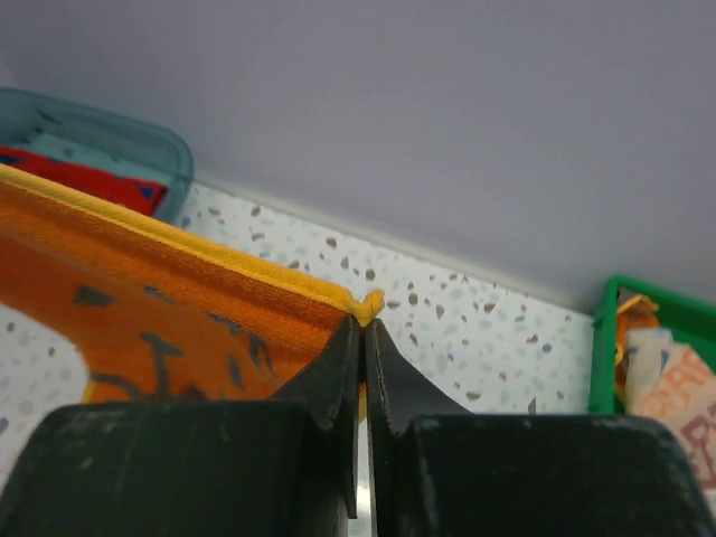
distance from the surface at (157, 514) to the surface at (502, 241) is roughly 0.64 metres
distance from the surface at (537, 373) to the surface at (543, 280) is roughly 0.15 metres
distance from the surface at (493, 345) to the surface at (446, 198) is roughly 0.21 metres
Measured from the camera, the surface at (446, 198) is 0.59 metres away.
From where the picture was taken, the surface at (543, 280) is about 0.66 metres away.
Seen from the camera, of the surface at (157, 514) and the surface at (493, 345) the further one is the surface at (493, 345).
The camera sees the surface at (537, 373) at a depth of 0.59 metres.
